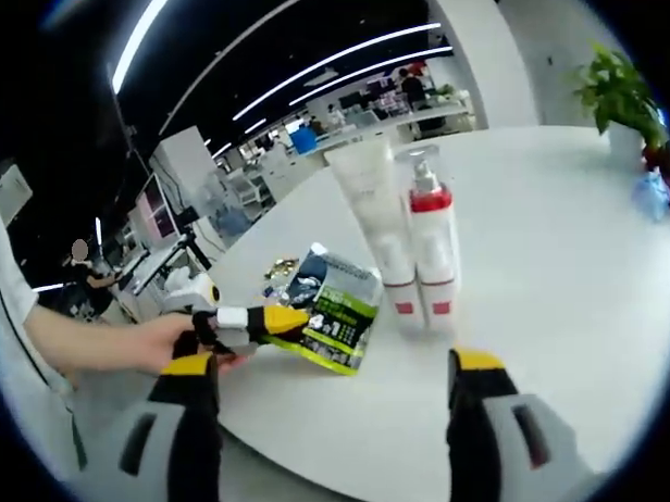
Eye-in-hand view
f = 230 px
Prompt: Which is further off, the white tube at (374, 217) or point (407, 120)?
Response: Point (407, 120)

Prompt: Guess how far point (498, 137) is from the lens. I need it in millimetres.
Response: 626 millimetres

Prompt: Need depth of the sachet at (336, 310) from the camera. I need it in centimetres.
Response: 24.1 centimetres

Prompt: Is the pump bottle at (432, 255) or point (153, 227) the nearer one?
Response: The pump bottle at (432, 255)

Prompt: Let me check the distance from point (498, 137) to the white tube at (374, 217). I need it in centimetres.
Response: 83.6 centimetres

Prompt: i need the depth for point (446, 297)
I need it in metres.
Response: 0.164 metres

